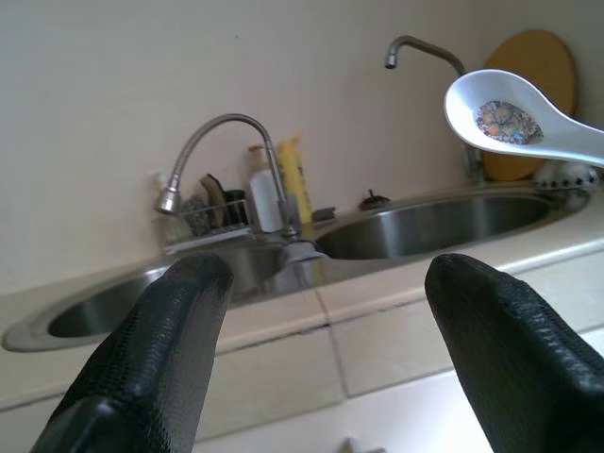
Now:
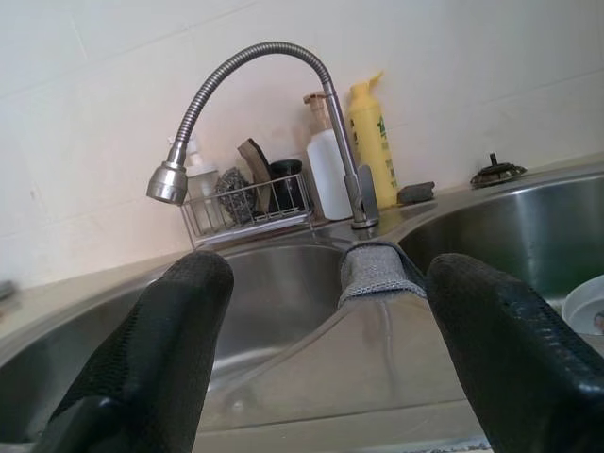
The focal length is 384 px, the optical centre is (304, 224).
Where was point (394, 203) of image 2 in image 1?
[308, 220]
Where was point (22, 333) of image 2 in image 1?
[42, 312]
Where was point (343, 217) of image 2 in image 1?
[275, 230]
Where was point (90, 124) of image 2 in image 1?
[71, 157]
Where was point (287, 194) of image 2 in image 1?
[236, 214]
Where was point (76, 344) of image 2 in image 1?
[85, 319]
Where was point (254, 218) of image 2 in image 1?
[211, 231]
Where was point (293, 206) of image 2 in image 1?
[241, 222]
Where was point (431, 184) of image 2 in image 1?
[333, 208]
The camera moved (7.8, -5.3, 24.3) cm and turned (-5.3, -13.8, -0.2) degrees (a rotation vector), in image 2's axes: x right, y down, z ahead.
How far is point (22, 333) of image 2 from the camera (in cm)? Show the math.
In image 1: (42, 312)
Lens distortion: small
With the camera's turn undone = (42, 312) rotated by (5.3, 13.8, 0.2) degrees = (163, 266)
Shift in x = 163 − 22 = 141 px
Pixels from centre = 163 − 304 = -141 px
Depth = (focal length × move right − pixels from centre × move ahead) ÷ shift = (384 × 7.8 − (-141) × 24.3) ÷ 141 = (2995.2 − (-3426.3)) ÷ 141 = 6421.5 ÷ 141 = 45.5 cm
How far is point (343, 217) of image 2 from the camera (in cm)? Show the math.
In image 1: (275, 230)
Lens distortion: small
With the camera's turn undone = (275, 230) rotated by (5.3, 13.8, 0.2) degrees = (368, 194)
Shift in x = 368 − 343 = 25 px
Pixels from centre = 368 − 304 = 64 px
Depth = (focal length × move right − pixels from centre × move ahead) ÷ shift = (384 × 7.8 − 64 × 24.3) ÷ 25 = (2995.2 − 1555.2) ÷ 25 = 1440 ÷ 25 = 57.6 cm
